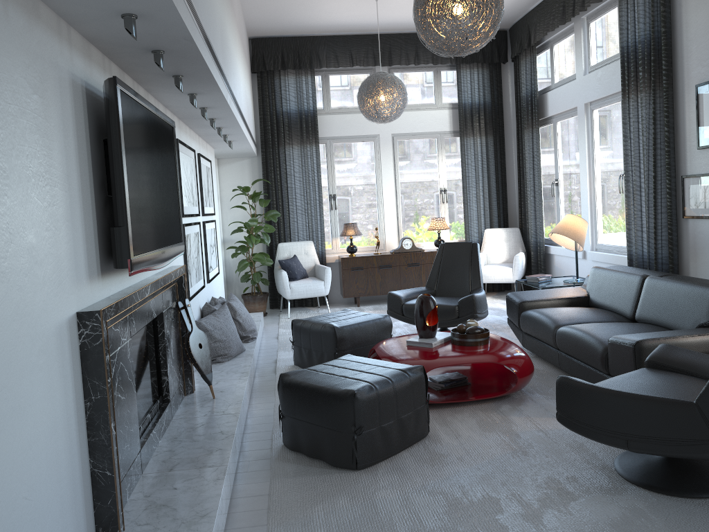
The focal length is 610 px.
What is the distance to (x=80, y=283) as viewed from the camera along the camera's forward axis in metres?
2.05

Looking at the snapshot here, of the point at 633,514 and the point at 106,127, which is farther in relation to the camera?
the point at 106,127

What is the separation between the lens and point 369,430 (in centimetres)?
282

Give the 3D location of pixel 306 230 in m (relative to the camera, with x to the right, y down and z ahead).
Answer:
(-0.59, -0.14, 7.52)

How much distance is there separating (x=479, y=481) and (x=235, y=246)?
545 centimetres

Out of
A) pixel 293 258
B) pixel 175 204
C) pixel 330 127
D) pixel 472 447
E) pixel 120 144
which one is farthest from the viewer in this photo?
pixel 330 127

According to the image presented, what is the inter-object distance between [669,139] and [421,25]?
8.09ft

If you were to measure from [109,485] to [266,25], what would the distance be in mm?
5912

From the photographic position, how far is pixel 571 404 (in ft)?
8.19

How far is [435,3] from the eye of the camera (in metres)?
3.64

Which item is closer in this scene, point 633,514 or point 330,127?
point 633,514

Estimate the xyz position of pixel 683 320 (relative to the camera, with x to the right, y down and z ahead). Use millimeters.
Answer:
(1942, 466, 3619)

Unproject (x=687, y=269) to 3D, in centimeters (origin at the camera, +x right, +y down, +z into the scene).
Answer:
(255, 21, 471)

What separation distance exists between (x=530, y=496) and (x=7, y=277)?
6.69 ft

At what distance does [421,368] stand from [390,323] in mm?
1512

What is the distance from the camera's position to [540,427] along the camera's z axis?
10.4 ft

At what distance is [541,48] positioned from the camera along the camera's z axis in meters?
7.09

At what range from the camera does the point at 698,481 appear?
7.93 feet

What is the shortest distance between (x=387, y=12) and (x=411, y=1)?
416 millimetres

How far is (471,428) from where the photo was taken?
10.5 ft

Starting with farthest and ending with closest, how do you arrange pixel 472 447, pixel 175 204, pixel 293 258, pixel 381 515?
1. pixel 293 258
2. pixel 175 204
3. pixel 472 447
4. pixel 381 515

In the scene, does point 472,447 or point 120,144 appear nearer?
point 120,144

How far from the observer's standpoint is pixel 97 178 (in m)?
2.32
